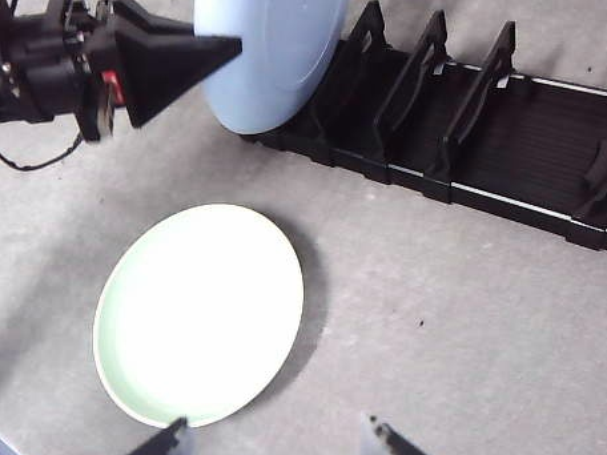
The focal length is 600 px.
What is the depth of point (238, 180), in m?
0.568
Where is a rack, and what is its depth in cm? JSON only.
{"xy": [541, 132], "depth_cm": 45.9}
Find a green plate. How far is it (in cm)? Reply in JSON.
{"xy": [201, 310], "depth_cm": 53.2}
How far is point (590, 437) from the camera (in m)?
0.386
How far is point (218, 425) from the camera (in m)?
0.489
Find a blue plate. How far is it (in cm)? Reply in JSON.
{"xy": [276, 53], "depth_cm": 40.7}
